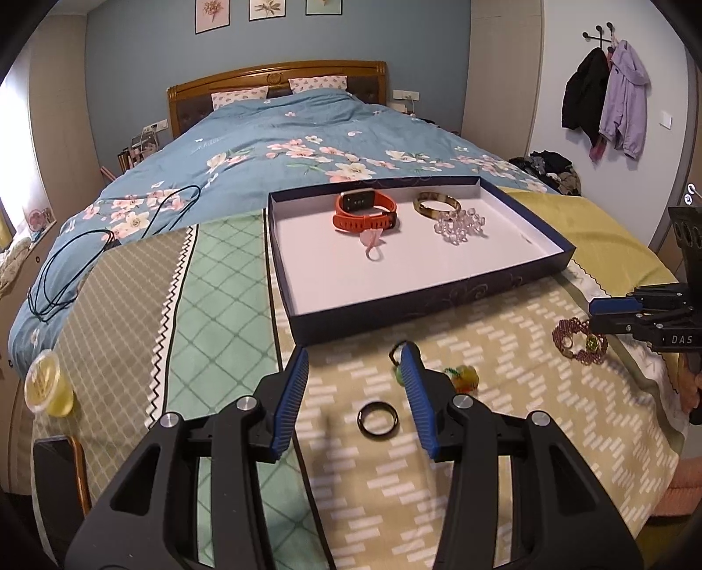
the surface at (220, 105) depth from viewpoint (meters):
1.490
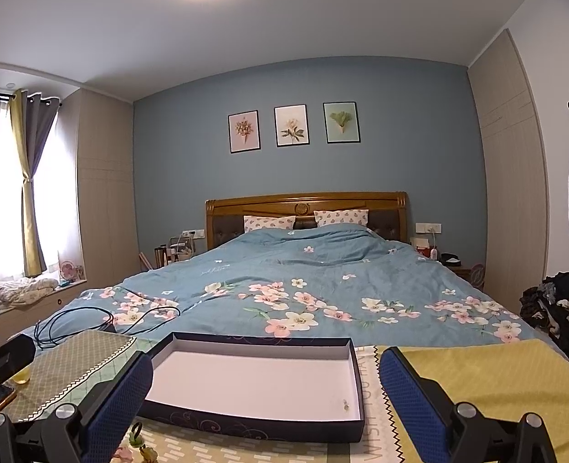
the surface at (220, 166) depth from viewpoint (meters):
2.613
